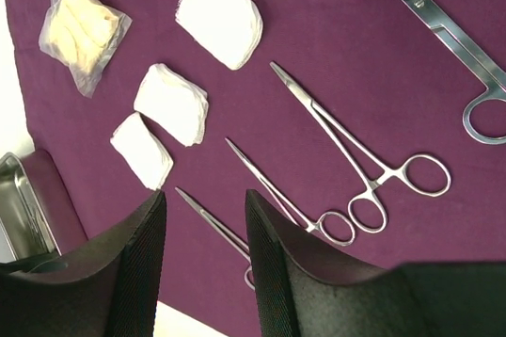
Measured against the claw, the thin metal instrument located at [498, 82] lies right.
In the gripper's forward direction, the gap from the tips to the thin metal instrument located at [498, 82] measures 7.1 centimeters.
